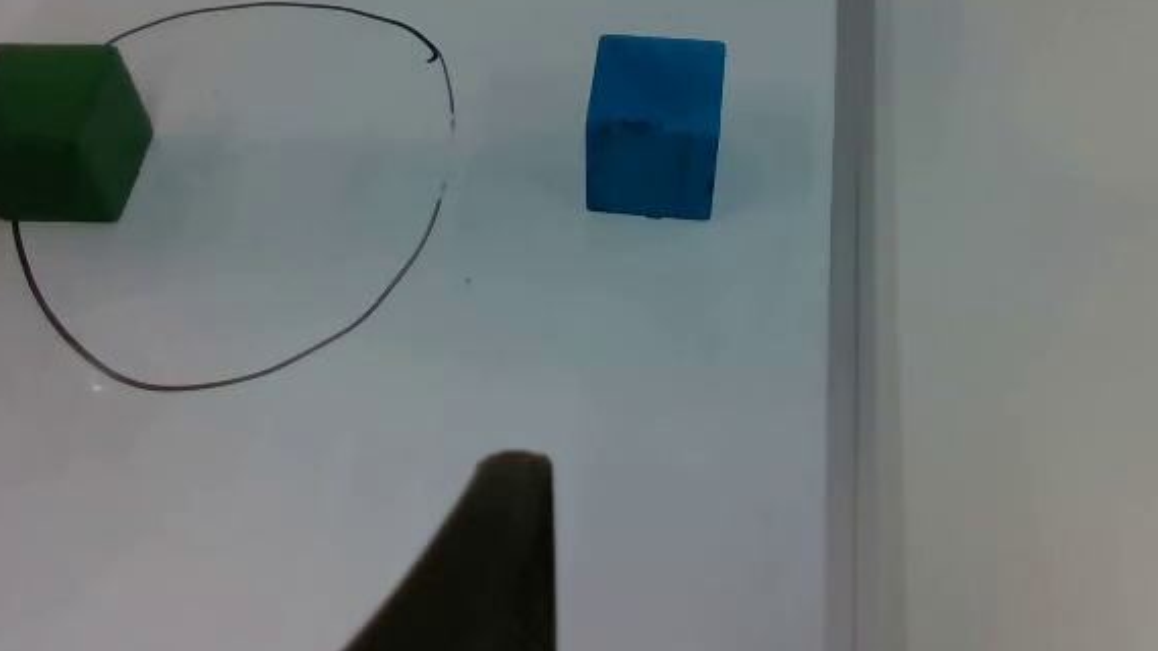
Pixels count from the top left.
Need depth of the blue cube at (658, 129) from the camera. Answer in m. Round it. ~0.44 metres
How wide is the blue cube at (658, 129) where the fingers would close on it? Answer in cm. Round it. ~5 centimetres
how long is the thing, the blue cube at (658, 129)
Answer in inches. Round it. ~3 inches
